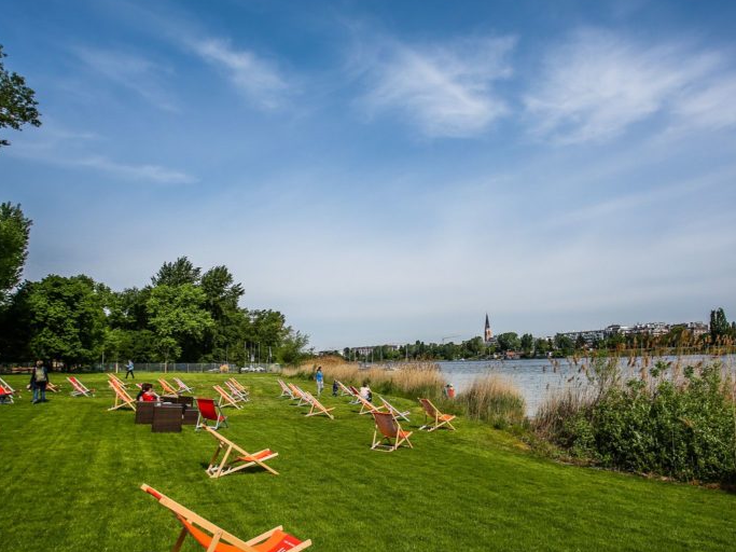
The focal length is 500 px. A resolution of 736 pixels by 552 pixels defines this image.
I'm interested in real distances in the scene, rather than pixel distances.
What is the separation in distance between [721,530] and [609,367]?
259 inches

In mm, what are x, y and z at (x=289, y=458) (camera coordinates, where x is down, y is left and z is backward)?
(3425, 1444, -9317)

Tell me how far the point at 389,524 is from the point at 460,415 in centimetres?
1215

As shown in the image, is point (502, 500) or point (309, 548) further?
point (502, 500)

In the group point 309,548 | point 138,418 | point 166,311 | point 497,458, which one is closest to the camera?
point 309,548

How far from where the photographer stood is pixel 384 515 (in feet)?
19.9

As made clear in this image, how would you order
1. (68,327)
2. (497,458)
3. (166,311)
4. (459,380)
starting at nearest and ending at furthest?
(497,458)
(459,380)
(68,327)
(166,311)

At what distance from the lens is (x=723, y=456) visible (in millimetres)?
8627

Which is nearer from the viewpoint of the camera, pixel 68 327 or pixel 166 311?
pixel 68 327

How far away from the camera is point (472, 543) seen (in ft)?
17.0

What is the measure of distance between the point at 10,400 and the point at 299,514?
1507cm

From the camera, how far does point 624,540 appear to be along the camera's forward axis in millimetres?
5339

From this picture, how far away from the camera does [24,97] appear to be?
2571cm

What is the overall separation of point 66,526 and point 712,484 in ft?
32.3

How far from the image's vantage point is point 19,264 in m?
42.8

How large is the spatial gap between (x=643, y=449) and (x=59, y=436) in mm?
11863

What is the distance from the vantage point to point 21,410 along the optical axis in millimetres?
14463

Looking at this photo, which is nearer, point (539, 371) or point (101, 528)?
point (101, 528)

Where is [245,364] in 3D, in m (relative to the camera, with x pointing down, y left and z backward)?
(13.05, 17.59, -73.40)

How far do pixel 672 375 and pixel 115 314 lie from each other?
7071 cm

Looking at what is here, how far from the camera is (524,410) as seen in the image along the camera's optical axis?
55.3 feet

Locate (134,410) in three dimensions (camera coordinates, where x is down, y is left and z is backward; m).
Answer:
(4.13, 7.09, -15.56)

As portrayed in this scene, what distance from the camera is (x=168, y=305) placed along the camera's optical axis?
63.6m
